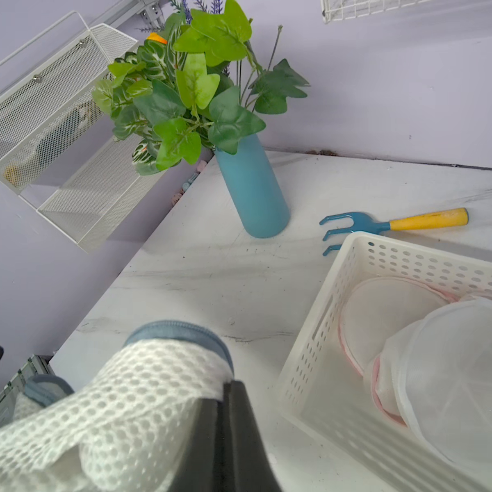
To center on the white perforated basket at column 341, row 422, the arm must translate right.
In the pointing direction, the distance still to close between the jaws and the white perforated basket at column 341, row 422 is 15.6 cm.
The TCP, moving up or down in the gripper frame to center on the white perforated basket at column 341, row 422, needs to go 26.4 cm down.
